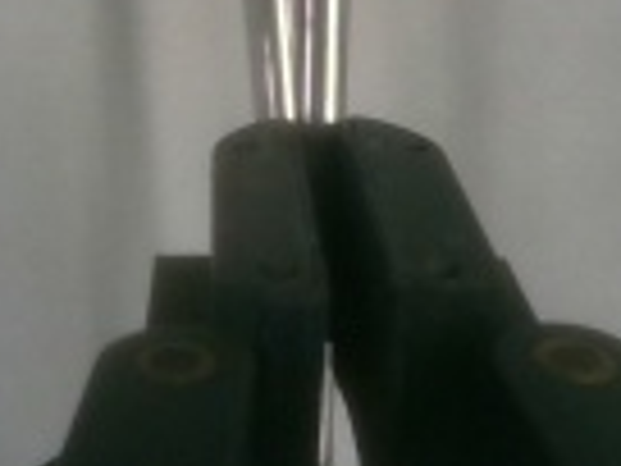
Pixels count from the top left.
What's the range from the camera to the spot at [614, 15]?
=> 179 mm.
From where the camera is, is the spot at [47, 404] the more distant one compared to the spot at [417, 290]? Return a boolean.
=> True
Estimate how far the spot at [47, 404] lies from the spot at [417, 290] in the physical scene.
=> 116 mm.
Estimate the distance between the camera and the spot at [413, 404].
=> 73 mm.
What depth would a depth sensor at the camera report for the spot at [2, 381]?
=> 169 mm.
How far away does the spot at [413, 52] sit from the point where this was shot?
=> 173 mm.
